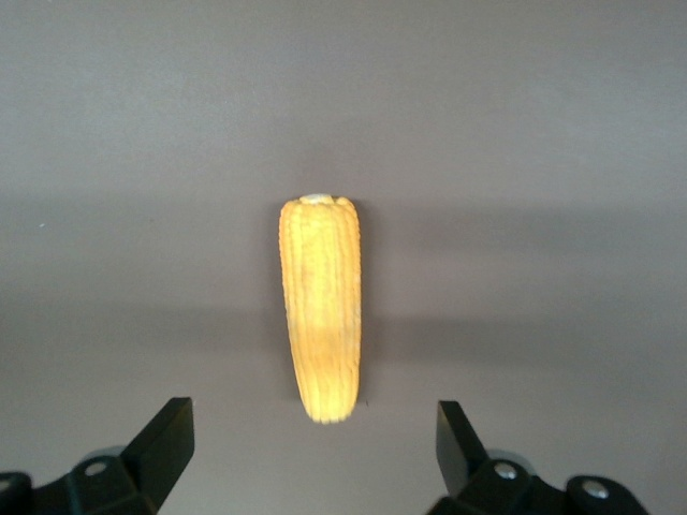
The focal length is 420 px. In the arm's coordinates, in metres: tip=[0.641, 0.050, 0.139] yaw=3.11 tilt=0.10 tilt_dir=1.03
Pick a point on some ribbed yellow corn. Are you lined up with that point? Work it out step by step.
Ribbed yellow corn: at (318, 224)
Spot straight below the gripper: (335, 322)
Gap right in the image ≈ -0.009 m
Gap up in the image ≈ 0.062 m
Image right, in the arm's axes = (cos(yaw), sin(yaw)) = (cos(3.11), sin(3.11)) = (-1.000, 0.032)
Image up, in the arm's axes = (-sin(yaw), cos(yaw)) = (-0.032, -1.000)
Move = gap right × image right + gap up × image up = -0.009 × (-1.000, 0.032) + 0.062 × (-0.032, -1.000) = (0.007, -0.062) m
Goal = tip + move = (0.641, 0.050) + (0.007, -0.062) = (0.648, -0.012) m
Length of the move = √(0.007² + (-0.062)²) = 0.062 m
Lined up (within 0.02 m)? 0.062 ≥ 0.02, so no
